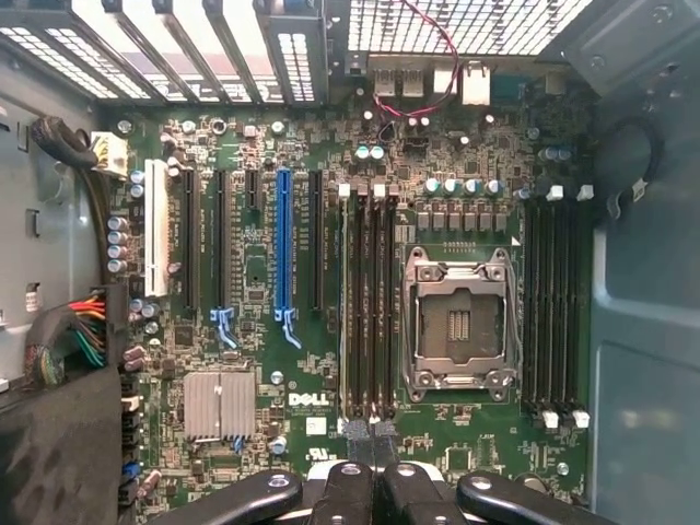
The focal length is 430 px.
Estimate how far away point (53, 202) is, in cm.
23.7
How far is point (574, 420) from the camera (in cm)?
27.7
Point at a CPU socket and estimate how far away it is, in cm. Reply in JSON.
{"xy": [461, 328], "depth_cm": 28.8}
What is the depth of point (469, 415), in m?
0.291
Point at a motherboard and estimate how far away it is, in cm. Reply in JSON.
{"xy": [339, 267], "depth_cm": 28.6}
